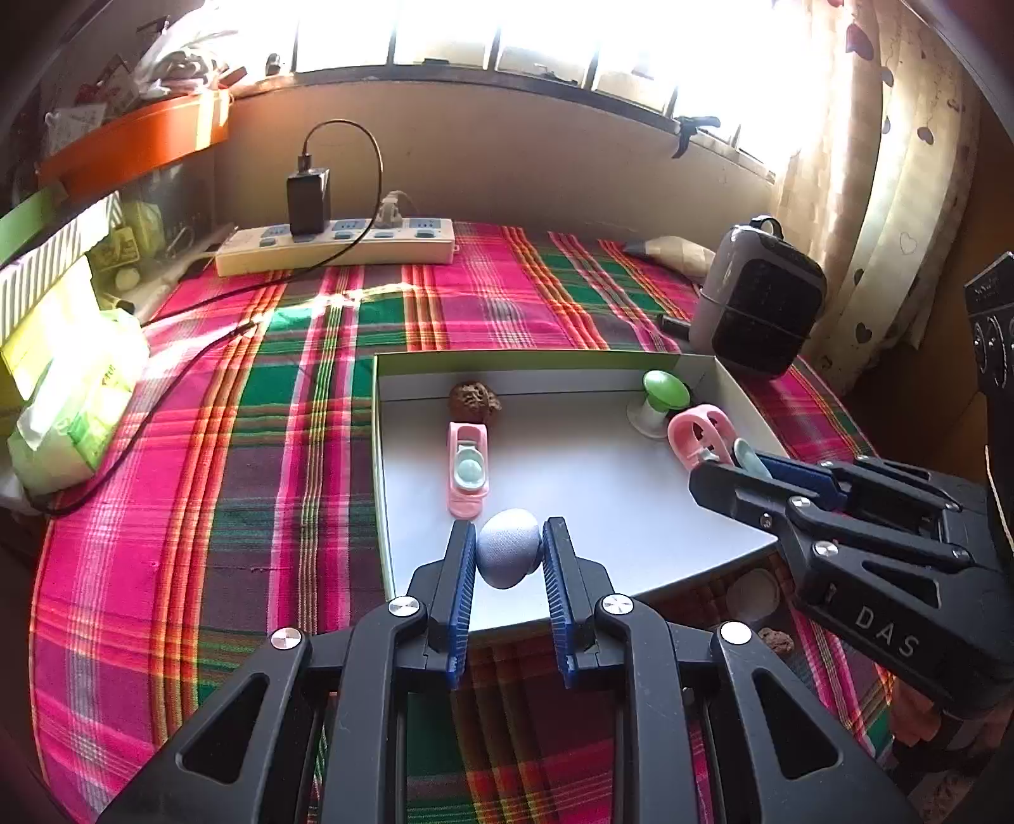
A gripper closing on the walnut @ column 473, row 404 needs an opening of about 2.7 cm.
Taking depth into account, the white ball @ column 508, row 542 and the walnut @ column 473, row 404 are 10.3 cm apart.
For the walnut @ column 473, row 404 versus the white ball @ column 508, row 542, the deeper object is the walnut.
